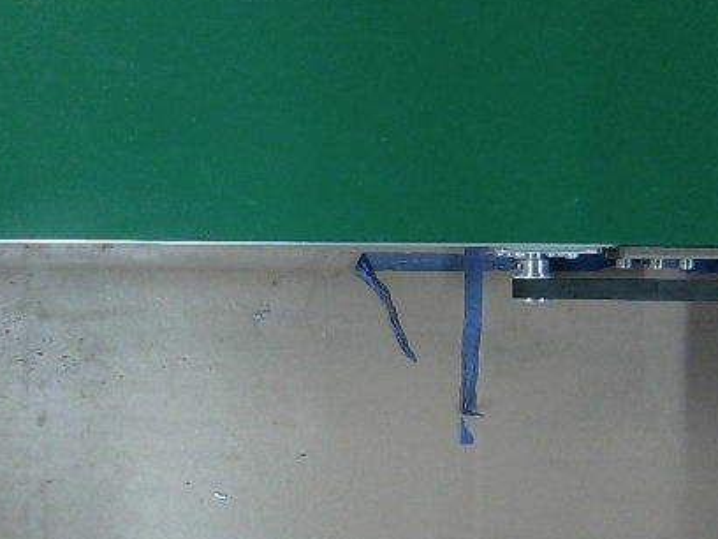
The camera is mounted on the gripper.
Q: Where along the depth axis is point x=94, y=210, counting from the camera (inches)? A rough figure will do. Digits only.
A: 15
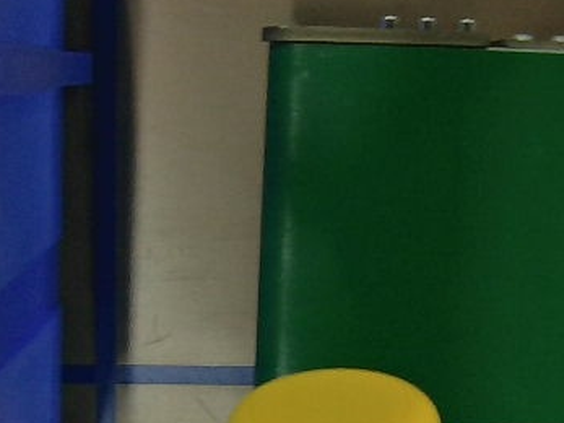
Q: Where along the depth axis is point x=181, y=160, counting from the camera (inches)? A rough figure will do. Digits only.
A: 14
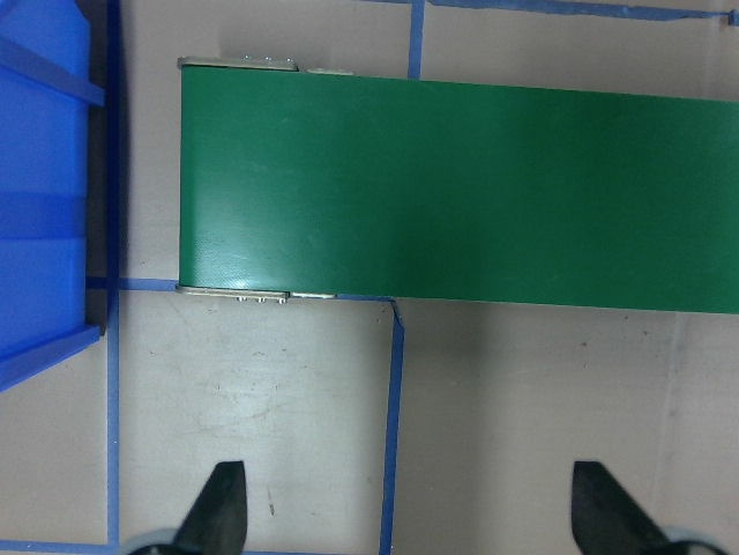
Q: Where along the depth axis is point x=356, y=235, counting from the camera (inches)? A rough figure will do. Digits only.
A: 15
